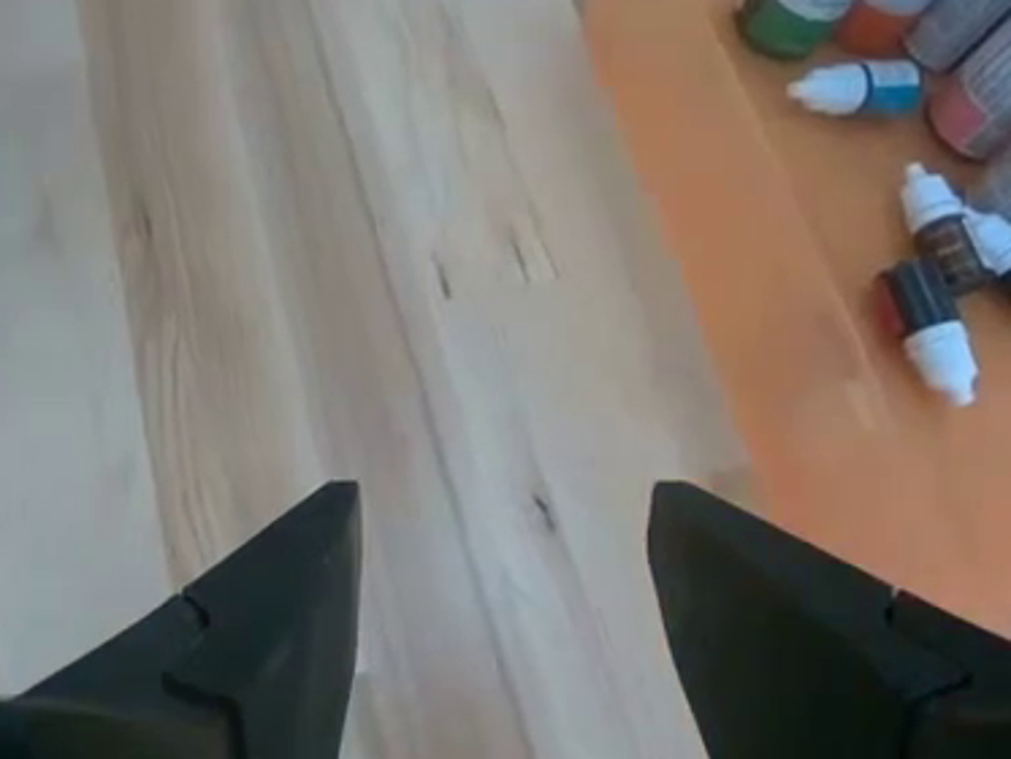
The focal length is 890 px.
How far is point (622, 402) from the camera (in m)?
0.27
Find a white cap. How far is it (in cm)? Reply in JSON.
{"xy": [941, 353], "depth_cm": 27.3}
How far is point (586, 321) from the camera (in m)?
0.28
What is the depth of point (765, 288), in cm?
23.9
